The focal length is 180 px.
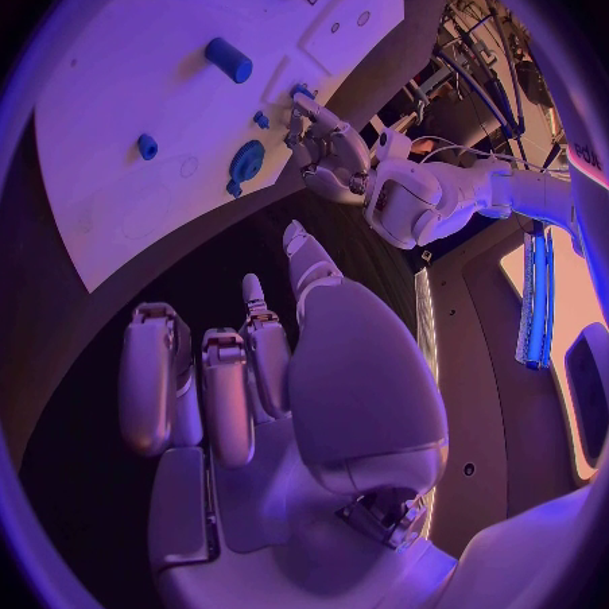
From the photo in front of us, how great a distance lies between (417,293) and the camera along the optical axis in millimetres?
2513

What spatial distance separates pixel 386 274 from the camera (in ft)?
5.934

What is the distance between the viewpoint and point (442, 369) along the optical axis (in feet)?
4.837

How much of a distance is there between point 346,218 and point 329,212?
0.271m

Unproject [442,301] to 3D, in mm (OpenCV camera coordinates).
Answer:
(1857, -47, 2035)

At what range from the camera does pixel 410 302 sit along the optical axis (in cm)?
217.9

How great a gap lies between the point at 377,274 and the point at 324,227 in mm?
724

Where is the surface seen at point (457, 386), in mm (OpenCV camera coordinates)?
(1408, 589, 1254)

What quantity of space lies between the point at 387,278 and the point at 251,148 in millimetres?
1846

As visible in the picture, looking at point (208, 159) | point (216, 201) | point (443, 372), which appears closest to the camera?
point (208, 159)

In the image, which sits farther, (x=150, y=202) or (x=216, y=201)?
(x=216, y=201)

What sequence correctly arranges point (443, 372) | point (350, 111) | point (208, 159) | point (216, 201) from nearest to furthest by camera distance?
point (208, 159), point (216, 201), point (350, 111), point (443, 372)

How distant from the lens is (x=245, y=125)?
0.180 metres

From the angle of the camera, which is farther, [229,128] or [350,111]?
[350,111]

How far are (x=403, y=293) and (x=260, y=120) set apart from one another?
2.291 meters

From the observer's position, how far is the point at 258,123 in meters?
0.183

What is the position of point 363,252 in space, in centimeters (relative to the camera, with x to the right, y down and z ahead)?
(52.0, -37.1, 154.5)

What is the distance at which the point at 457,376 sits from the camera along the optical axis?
1307mm

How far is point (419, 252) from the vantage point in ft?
8.415

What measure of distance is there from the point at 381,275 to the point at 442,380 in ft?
3.410

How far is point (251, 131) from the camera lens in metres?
0.197

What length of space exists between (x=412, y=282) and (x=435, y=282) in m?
0.379

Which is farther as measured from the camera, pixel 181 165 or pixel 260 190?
pixel 260 190
